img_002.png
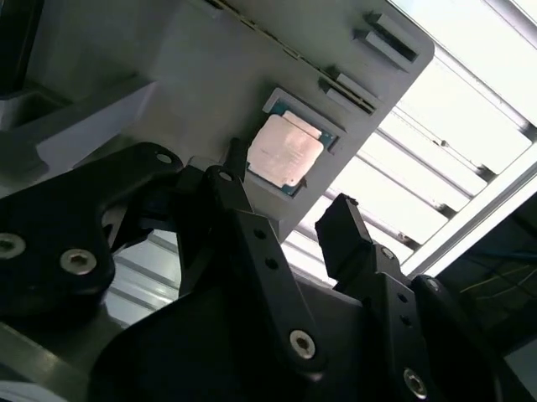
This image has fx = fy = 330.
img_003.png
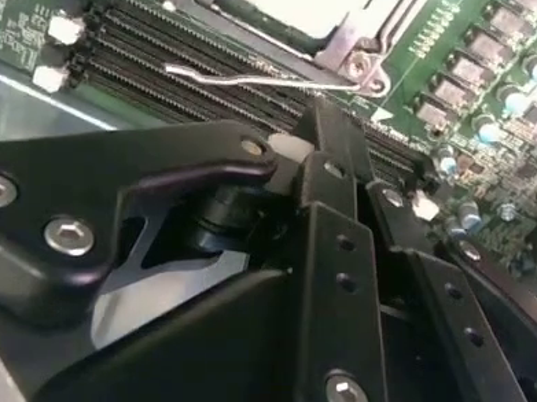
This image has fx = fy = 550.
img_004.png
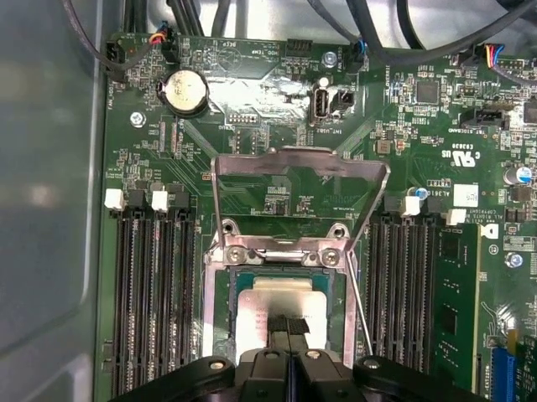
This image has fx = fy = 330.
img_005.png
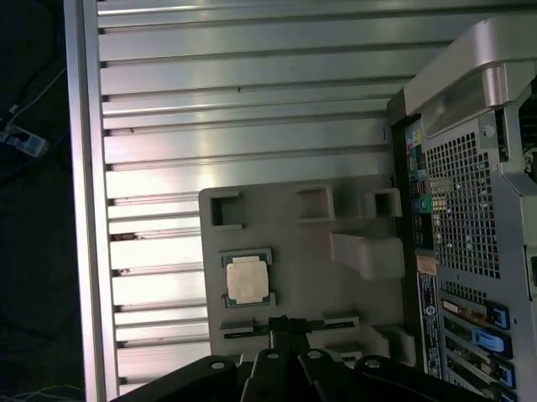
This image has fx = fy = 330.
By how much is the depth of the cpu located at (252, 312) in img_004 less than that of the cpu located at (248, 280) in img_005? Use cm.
19.6
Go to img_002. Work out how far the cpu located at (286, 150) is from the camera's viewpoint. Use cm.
22.3
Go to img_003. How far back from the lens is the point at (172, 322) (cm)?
7.3
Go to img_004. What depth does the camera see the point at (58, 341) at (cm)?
13.8
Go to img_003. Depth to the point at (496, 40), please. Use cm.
18.2
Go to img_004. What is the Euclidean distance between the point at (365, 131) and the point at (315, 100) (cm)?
3.2
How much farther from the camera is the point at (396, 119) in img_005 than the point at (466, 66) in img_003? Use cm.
16.3
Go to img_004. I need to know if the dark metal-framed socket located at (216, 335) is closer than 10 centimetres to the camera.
no
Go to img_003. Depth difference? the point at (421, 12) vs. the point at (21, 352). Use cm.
11.7
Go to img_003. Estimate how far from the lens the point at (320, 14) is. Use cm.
18.0
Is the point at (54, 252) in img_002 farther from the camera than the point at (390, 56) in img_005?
no
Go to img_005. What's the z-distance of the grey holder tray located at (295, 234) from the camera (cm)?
36.7
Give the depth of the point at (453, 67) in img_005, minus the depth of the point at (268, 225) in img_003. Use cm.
13.2
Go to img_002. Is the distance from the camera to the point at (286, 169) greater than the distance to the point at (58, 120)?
yes
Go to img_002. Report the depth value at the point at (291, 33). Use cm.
20.2
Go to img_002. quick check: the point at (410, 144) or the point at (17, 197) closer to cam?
point at (17, 197)
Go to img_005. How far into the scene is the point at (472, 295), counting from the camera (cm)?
26.8
